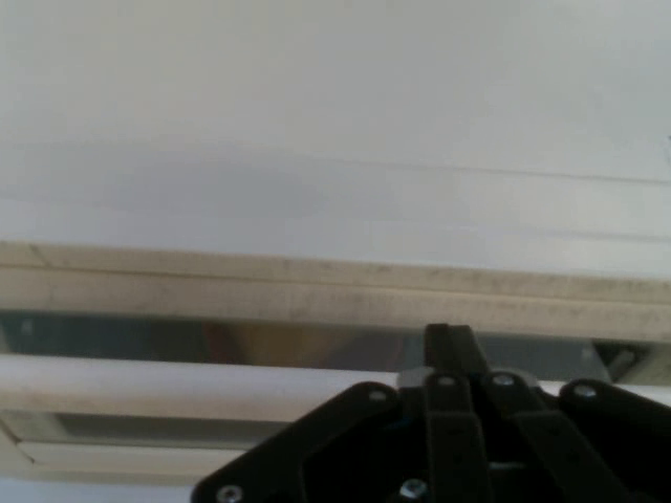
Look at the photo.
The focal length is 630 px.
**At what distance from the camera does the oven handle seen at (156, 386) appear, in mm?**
~251 millimetres

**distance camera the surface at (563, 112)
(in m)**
~0.340 metres

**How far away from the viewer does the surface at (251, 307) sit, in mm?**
~293 millimetres

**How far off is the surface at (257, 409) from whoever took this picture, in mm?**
~258 millimetres

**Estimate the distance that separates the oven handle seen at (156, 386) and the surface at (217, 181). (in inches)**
~3.8 inches

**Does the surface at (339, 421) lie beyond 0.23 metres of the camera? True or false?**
False

